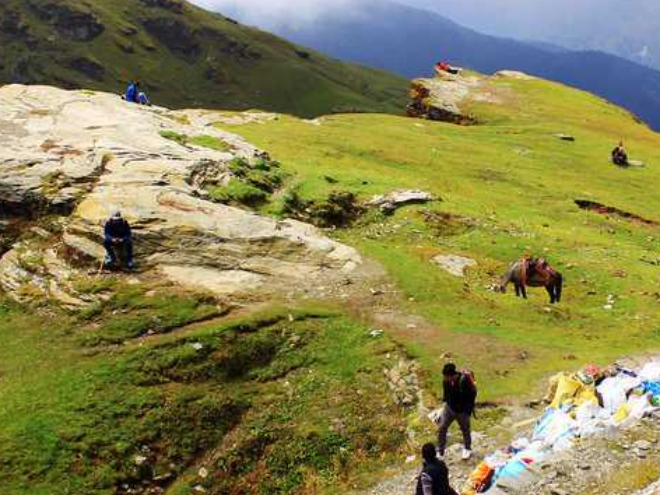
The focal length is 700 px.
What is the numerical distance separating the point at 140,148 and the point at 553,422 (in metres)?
27.1

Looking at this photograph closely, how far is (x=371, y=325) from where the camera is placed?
27.9 metres

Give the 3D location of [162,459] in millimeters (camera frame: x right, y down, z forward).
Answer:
(-4909, 6440, 22578)

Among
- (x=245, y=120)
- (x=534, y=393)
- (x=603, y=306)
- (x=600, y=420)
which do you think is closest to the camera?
(x=600, y=420)

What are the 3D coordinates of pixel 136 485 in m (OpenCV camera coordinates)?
(-5.47, 6.95, 21.82)

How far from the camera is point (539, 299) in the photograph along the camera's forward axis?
3124 centimetres

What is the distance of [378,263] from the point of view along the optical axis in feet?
108

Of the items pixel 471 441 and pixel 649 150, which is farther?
pixel 649 150

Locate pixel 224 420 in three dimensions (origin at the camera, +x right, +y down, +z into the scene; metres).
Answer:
(-3.32, 5.69, 24.09)

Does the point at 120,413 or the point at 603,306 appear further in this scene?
the point at 603,306

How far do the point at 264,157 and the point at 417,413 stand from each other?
2412cm

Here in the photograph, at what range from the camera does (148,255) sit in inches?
1225

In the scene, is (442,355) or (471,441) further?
(442,355)

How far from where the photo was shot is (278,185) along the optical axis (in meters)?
40.8

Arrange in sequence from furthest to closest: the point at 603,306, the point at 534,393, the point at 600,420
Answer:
the point at 603,306 > the point at 534,393 > the point at 600,420

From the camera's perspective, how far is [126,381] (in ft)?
81.4

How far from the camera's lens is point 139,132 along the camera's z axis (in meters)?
42.5

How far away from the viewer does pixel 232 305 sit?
93.9 ft

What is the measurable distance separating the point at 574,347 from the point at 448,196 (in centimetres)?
1871

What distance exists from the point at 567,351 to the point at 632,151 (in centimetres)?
4945

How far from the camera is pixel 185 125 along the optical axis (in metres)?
49.9

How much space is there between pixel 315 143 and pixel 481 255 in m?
24.4

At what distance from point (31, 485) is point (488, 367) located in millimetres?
14660
